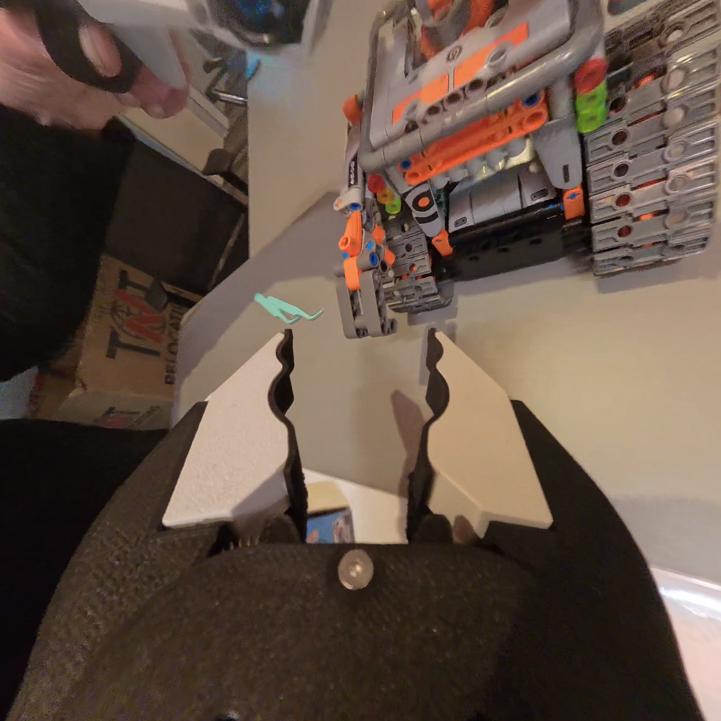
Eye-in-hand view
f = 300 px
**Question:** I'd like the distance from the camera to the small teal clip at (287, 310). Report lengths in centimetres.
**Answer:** 33.1

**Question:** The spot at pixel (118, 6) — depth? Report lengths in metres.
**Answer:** 0.125

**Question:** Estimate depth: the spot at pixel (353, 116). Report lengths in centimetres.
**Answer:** 15.2

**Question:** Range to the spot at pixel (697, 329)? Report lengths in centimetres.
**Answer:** 14.1

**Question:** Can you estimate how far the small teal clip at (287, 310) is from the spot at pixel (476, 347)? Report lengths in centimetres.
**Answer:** 20.9

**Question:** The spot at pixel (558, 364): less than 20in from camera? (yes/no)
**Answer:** Yes

